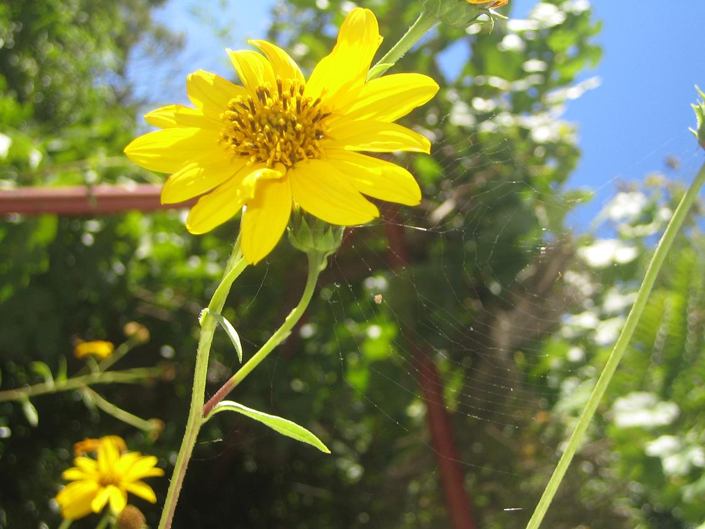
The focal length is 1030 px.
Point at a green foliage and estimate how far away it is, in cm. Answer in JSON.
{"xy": [273, 423], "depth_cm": 20.6}
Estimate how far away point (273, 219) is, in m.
0.200
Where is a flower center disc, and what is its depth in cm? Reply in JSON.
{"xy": [275, 125], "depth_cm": 23.7}
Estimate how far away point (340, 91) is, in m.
0.220
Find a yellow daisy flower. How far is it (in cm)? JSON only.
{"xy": [288, 139], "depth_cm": 23.0}
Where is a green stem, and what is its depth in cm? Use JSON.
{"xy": [276, 336], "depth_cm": 20.5}
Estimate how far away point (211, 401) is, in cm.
20.5
